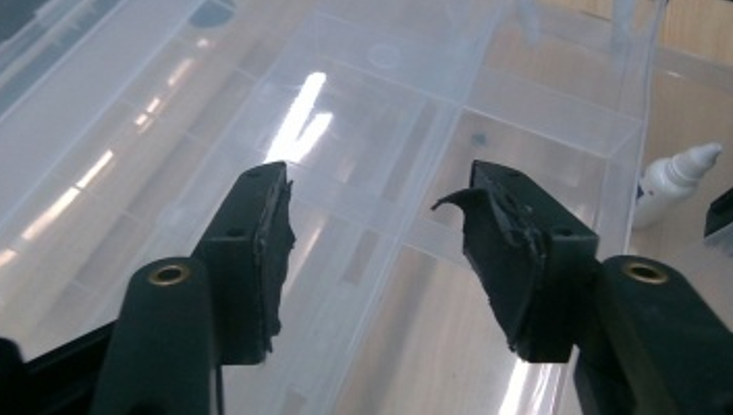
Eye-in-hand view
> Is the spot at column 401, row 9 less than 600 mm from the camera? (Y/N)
Y
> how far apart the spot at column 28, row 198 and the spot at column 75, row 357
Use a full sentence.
The spot at column 75, row 357 lies at a distance from the spot at column 28, row 198 of about 329 mm.
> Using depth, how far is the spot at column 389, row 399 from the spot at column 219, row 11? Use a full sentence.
The straight-line distance between the spot at column 389, row 399 and the spot at column 219, row 11 is 371 mm.
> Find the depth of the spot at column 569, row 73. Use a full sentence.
The spot at column 569, row 73 lies at roughly 411 mm from the camera.
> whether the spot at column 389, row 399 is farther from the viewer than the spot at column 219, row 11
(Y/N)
N
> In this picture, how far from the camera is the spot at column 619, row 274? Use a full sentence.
The spot at column 619, row 274 sits 73 mm from the camera.
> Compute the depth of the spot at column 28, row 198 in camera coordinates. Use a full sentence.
The camera's distance to the spot at column 28, row 198 comes out to 319 mm.
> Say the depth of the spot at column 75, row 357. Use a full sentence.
The range from the camera to the spot at column 75, row 357 is 65 mm.
